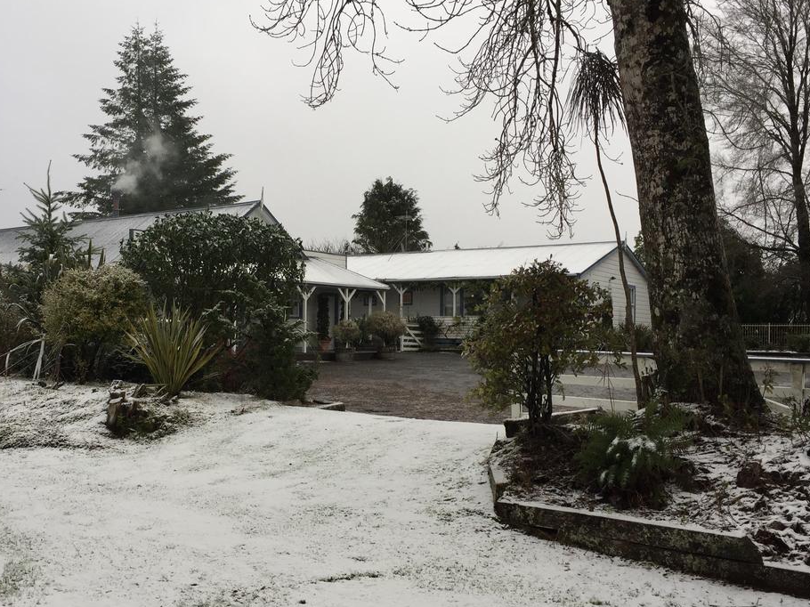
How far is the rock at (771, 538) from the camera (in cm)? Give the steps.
Edges: (755, 532), (790, 550)
True size: about 22.2 cm
Size in pixels = sqrt((790 - 755)^2 + (550 - 532)^2) = 39 px
Focal length: about 690 px
Distance from the camera = focal length * true size / size in pixels = 690 * 22.2 / 39 = 392.8 cm
